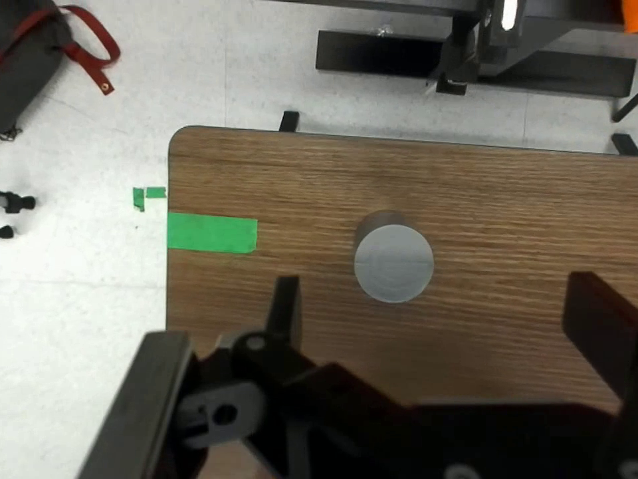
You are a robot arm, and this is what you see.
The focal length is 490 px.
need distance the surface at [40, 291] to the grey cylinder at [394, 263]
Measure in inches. 42.2 inches.
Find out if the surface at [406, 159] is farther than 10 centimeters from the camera Yes.
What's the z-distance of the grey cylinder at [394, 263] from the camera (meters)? 0.264 meters.
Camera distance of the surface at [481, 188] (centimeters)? 31.8 centimeters.
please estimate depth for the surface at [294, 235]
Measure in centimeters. 33.3 centimeters.
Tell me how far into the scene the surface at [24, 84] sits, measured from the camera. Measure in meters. 0.984 meters.
